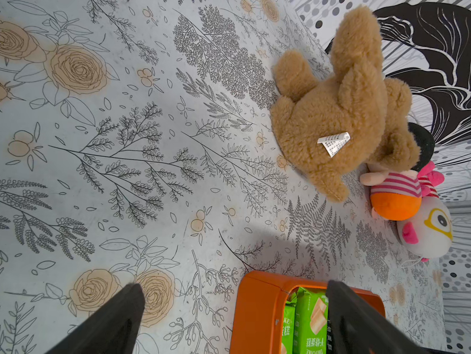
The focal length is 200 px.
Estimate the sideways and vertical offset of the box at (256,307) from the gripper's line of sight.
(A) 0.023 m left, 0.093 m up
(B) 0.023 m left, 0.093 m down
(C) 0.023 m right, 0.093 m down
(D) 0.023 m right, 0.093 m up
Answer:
(C) 0.023 m right, 0.093 m down
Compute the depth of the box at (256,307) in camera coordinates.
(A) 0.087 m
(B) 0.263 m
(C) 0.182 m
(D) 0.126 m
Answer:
(C) 0.182 m
